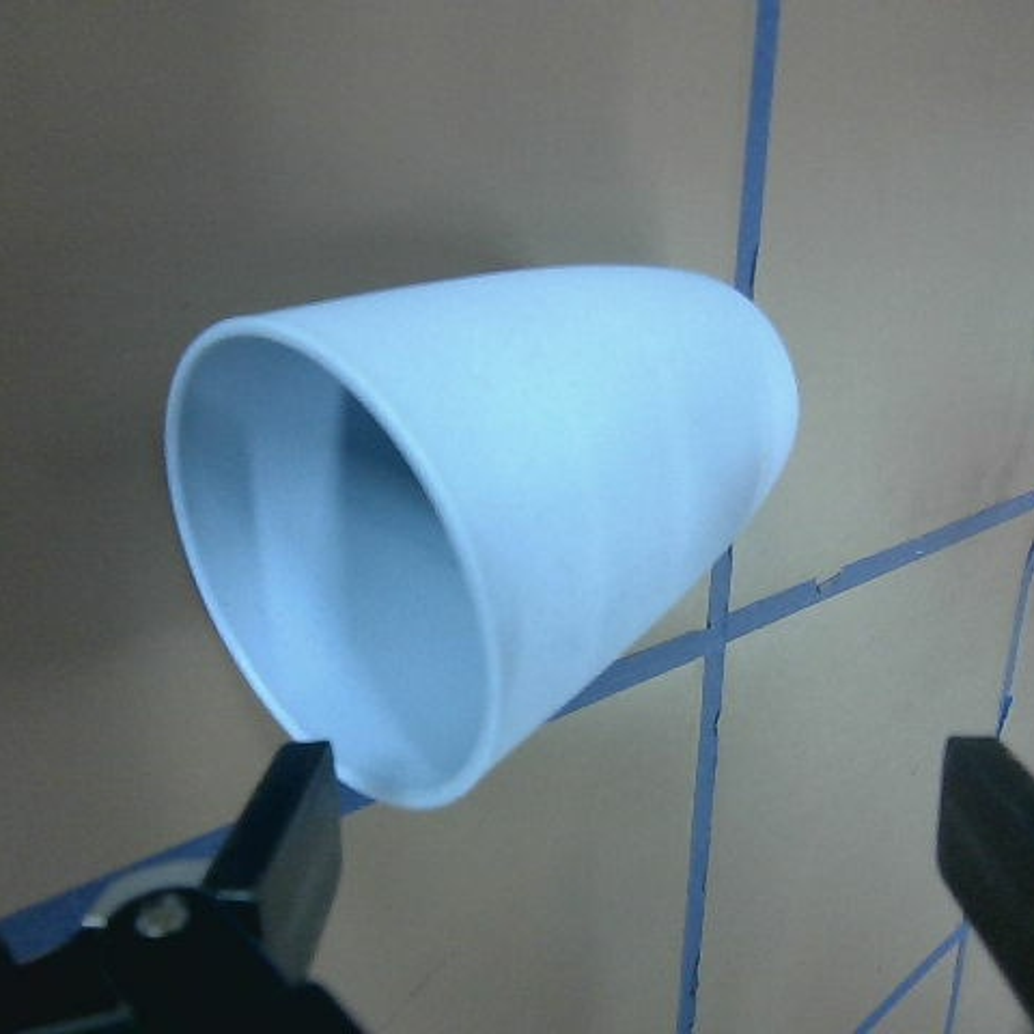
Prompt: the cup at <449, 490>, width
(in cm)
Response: For the cup at <449, 490>, the width is 7.6 cm.

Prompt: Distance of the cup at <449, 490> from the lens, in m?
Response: The camera is separated from the cup at <449, 490> by 0.131 m.

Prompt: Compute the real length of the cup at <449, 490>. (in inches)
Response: Tip to tip, the cup at <449, 490> measures about 4.3 in.

